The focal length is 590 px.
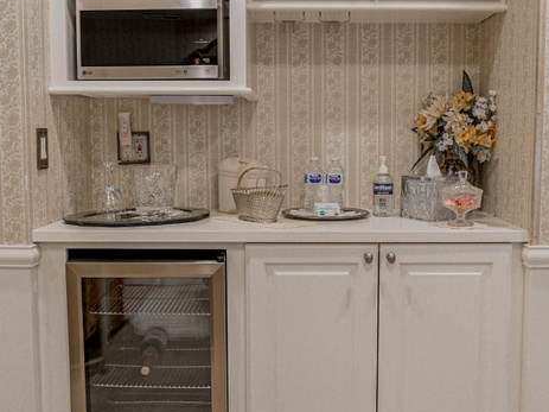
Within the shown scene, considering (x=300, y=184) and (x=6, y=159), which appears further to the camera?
(x=300, y=184)

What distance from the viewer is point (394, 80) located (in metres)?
2.46

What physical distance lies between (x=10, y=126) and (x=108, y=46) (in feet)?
1.42

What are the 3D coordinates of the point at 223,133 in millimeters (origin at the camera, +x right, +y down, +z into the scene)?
(-212, -307, 2509)

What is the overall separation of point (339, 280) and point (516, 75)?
3.13ft

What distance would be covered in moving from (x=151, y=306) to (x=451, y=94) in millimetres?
1463

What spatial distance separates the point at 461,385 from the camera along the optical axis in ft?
6.67

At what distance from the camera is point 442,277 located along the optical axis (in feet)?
6.54

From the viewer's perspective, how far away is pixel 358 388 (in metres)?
2.05

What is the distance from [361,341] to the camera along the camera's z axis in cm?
203

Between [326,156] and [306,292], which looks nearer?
[306,292]

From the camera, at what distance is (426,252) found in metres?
1.98

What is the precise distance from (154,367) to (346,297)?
28.1 inches

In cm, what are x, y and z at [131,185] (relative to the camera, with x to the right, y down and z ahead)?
(-60, -9, 253)

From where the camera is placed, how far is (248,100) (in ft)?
8.11

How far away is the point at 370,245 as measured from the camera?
1.99 metres

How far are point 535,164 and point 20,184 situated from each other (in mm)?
1706

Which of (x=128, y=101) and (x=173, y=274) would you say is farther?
(x=128, y=101)

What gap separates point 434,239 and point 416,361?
16.9 inches

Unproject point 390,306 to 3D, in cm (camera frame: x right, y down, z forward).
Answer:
(40, 34, 201)

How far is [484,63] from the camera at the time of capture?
7.84 ft
